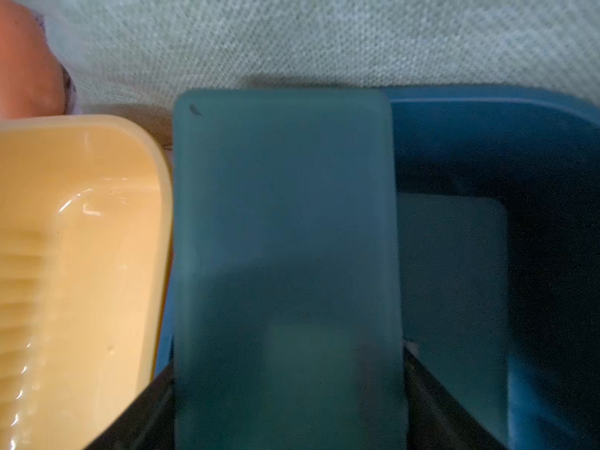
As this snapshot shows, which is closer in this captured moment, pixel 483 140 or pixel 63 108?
pixel 483 140

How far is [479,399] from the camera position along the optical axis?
115 millimetres

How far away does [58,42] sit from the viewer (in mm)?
113

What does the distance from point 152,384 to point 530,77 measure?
0.155 meters

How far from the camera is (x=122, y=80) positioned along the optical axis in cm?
11.7

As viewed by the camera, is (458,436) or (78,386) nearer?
(458,436)

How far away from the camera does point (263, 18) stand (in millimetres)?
78

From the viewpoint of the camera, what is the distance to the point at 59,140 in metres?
0.147

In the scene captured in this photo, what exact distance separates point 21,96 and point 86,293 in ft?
0.500

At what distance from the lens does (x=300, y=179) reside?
8.6 cm

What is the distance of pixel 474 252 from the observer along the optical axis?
12.4 cm

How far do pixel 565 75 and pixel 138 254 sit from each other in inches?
9.33

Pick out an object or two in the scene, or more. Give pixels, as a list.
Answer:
- dark green pencil case (288, 233)

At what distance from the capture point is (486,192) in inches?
5.02

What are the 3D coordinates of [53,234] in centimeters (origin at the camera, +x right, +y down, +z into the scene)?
(-19.2, 0.7, 19.1)

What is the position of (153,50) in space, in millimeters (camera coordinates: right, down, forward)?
(-57, -64, 95)

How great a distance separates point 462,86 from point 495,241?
2.84 inches
